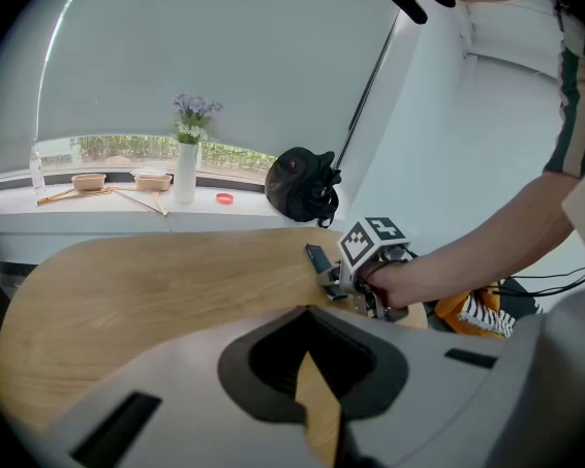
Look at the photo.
(1) Estimate, in the real 3D scene, the distance from the spot at <389, 204> to the spot at <358, 328>. Answer in centimetres.
Solution: The distance is about 141.0 cm.
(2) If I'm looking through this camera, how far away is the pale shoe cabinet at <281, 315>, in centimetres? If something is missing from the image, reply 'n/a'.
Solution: n/a
